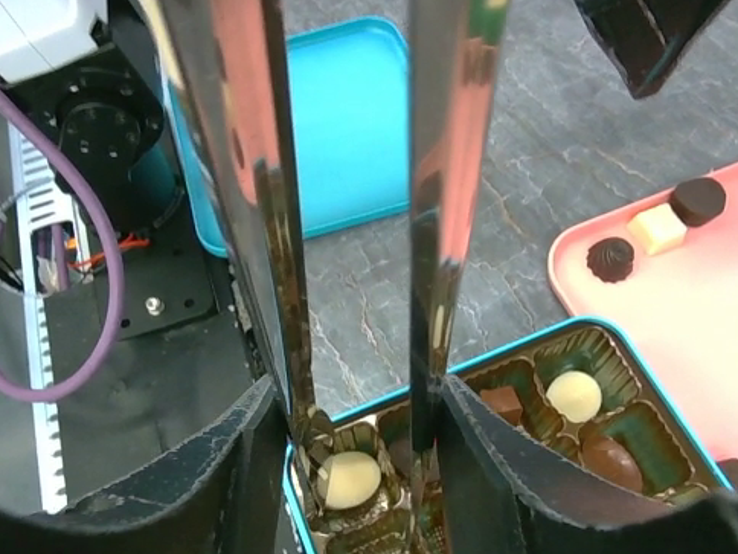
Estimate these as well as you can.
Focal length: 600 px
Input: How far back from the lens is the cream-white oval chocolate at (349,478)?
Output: 29.7 cm
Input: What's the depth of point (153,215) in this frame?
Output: 38.4 cm
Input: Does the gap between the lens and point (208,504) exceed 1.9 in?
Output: Yes
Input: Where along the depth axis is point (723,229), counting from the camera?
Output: 38.9 cm
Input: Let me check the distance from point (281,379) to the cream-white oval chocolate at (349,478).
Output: 21.0 cm
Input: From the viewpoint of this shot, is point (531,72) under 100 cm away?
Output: Yes
